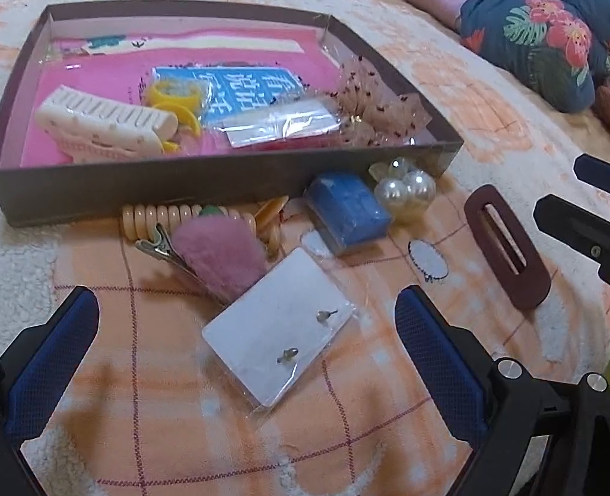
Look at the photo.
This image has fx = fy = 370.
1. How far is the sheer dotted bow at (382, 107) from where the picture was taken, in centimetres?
24.0 centimetres from the camera.
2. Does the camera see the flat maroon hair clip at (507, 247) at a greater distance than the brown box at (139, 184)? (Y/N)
Y.
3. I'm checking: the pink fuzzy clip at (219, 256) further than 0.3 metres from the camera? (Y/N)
N.
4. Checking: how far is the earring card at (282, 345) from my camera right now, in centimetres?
About 14.0 centimetres from the camera.
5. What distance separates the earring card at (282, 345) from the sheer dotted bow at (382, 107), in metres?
Best guess: 0.179 metres.
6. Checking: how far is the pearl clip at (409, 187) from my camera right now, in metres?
About 0.210 metres from the camera.
